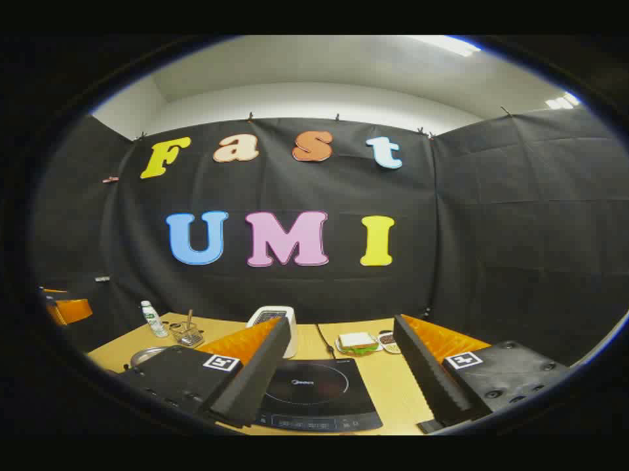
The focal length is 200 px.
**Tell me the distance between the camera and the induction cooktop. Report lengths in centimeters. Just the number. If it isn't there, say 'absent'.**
31.5

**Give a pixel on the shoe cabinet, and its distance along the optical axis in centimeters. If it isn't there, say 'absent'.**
absent

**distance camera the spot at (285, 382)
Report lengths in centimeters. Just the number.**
34.8

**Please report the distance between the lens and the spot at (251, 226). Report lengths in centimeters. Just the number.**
81.9

